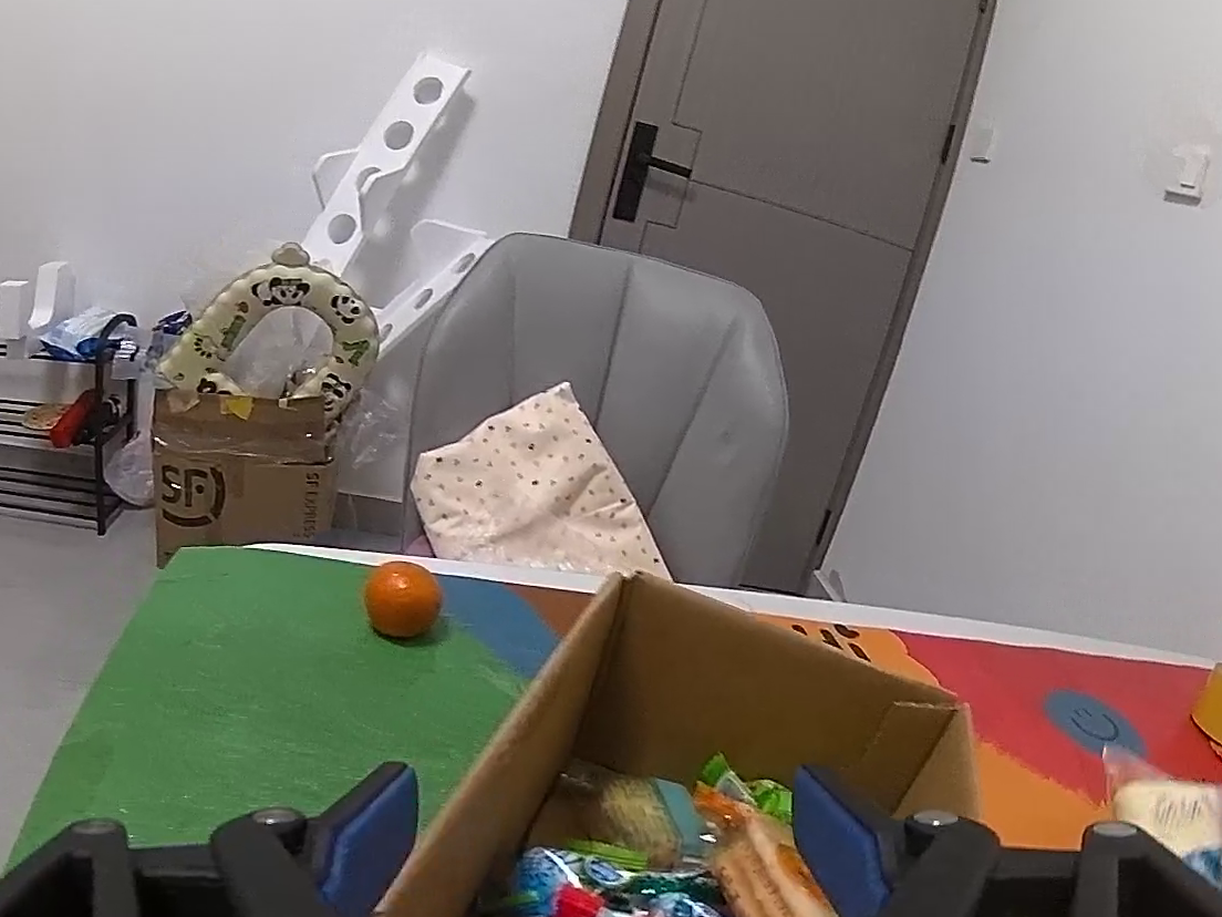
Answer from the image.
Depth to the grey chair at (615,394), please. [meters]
1.090 meters

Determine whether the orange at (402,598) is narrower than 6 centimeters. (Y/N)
Y

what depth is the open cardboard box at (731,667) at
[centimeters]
34.2 centimeters

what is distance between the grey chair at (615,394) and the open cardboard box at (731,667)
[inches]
31.6 inches

